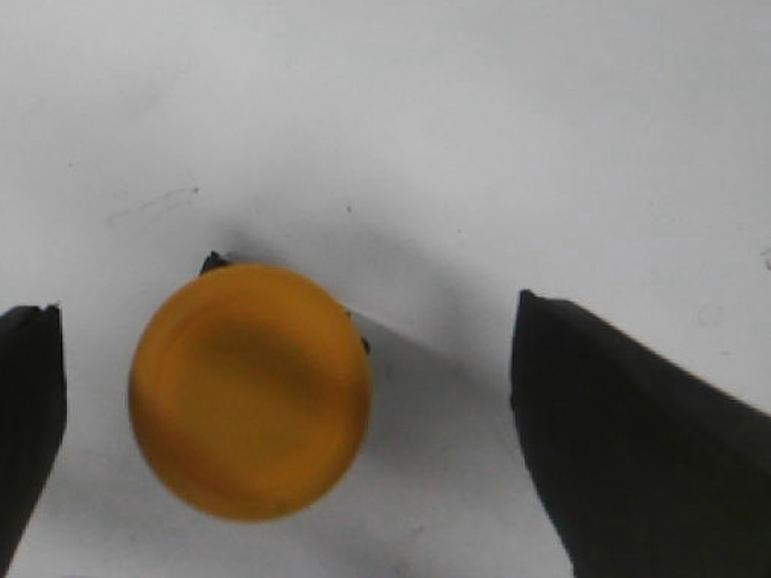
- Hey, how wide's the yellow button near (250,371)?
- 3.8 cm.
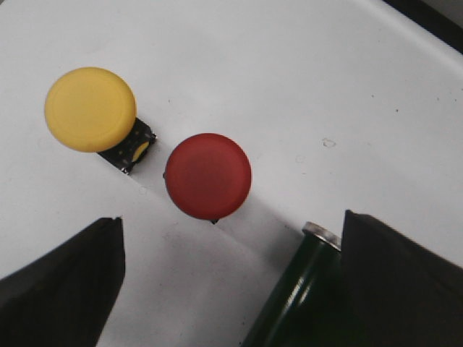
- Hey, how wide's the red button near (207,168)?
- 3.8 cm.
